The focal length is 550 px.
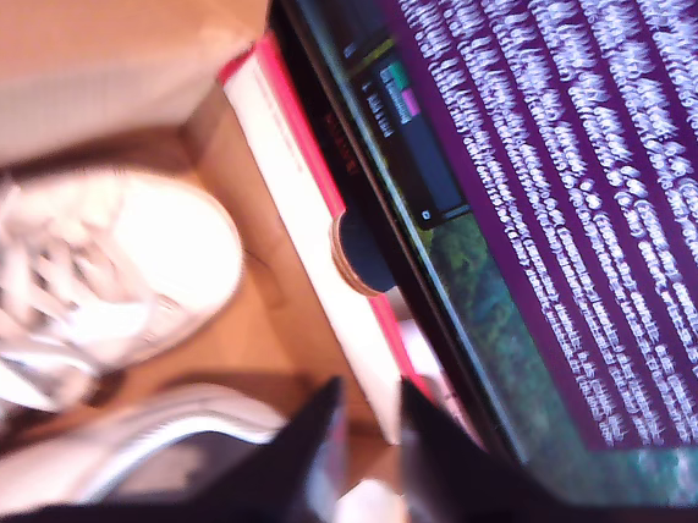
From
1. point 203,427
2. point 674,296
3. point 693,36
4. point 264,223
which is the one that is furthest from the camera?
point 264,223

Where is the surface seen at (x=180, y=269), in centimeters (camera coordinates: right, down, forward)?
(-8.2, 0.4, 27.1)

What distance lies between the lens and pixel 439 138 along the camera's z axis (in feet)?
0.76

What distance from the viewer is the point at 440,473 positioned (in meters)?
0.09

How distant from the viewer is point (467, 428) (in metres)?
0.28

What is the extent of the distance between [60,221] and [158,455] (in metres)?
0.11

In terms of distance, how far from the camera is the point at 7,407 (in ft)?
0.76

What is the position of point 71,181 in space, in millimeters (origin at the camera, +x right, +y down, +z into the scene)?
(-125, -36, 256)

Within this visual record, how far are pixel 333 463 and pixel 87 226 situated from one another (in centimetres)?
18.6

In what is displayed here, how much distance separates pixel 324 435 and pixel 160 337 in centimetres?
19.9

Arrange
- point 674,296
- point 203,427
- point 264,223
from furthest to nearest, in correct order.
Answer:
point 264,223 > point 203,427 > point 674,296

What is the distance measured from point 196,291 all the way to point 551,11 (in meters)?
0.20

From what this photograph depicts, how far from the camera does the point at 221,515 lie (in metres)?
0.06

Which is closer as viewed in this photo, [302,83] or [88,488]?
[88,488]

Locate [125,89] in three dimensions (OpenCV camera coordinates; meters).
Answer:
(-0.092, -0.071, 0.233)

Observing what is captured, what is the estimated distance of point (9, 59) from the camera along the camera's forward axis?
18.6 centimetres

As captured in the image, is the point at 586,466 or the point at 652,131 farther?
the point at 586,466

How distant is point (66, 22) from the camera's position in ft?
0.68

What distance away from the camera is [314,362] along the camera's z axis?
32.8cm

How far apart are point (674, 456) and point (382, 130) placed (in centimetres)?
18.1

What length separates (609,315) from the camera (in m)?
0.21

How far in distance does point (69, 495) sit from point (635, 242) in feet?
0.74

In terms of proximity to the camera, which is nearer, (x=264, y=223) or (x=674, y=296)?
(x=674, y=296)
